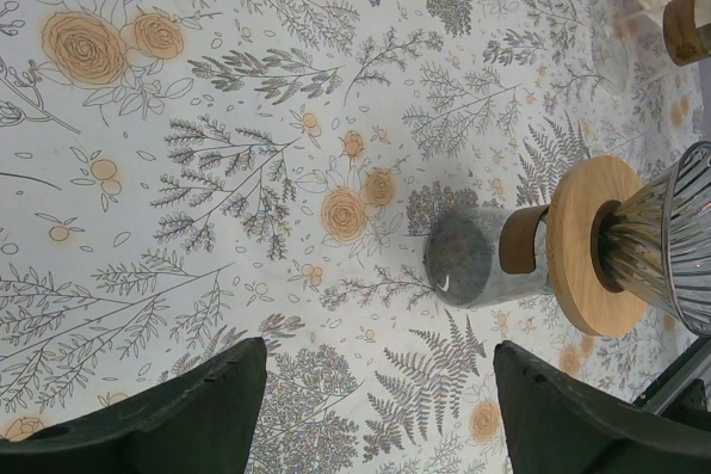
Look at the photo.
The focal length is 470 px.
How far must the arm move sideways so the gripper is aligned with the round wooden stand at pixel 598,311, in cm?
The off-center distance of the round wooden stand at pixel 598,311 from the gripper centerline is 13.7 cm to the right.
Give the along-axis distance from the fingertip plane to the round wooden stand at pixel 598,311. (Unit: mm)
In the gripper's forward direction, the gap from the tips to the round wooden stand at pixel 598,311 measures 99 mm.
